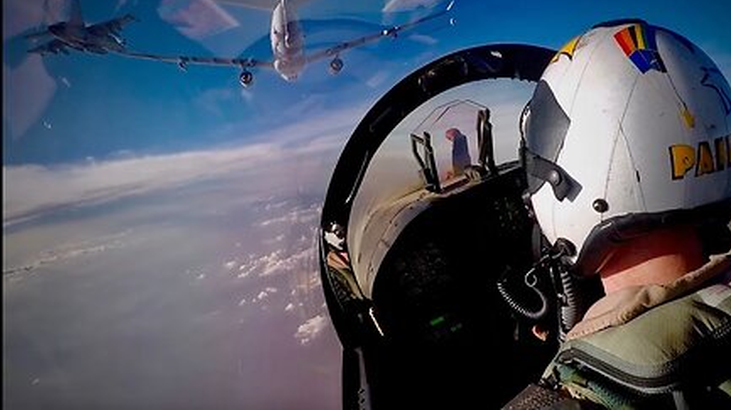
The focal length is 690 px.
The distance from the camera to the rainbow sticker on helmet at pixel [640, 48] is 75 cm.
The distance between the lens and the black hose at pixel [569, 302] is 87 cm.
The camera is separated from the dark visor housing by 78 cm.
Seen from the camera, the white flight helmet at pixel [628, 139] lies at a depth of 72 cm.
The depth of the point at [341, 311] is 87 cm.
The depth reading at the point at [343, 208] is 88 cm.
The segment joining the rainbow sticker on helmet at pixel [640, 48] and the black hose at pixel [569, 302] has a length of 32 cm.
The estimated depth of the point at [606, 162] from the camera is 73 cm.
